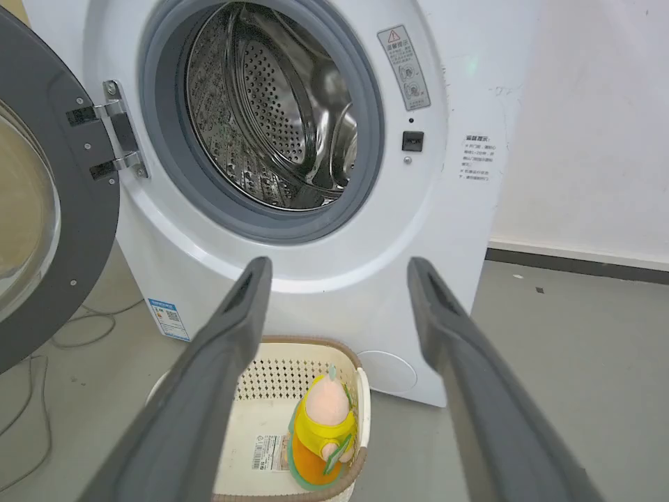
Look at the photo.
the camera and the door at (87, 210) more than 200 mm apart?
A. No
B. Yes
B
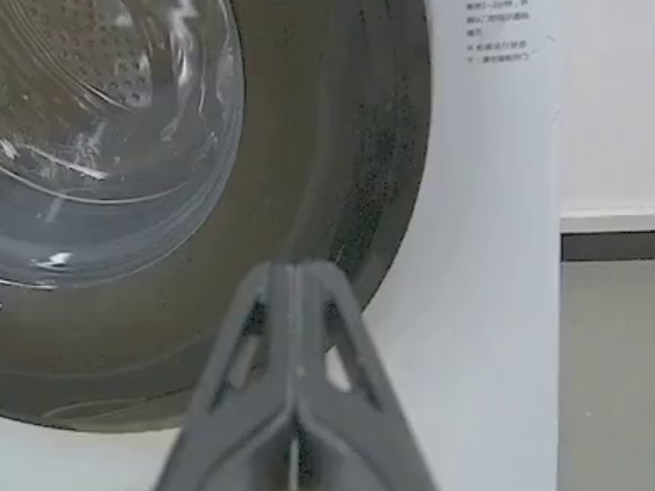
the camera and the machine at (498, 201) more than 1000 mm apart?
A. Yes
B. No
B
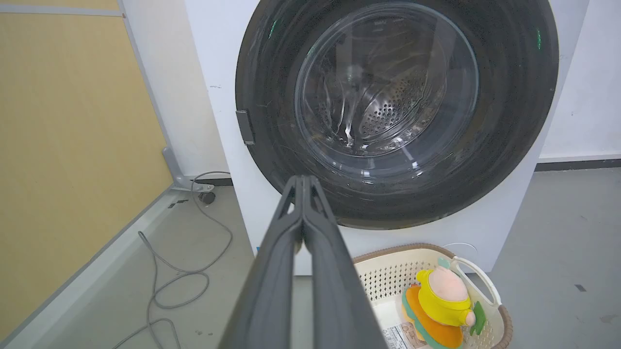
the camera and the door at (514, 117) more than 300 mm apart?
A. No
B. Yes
B
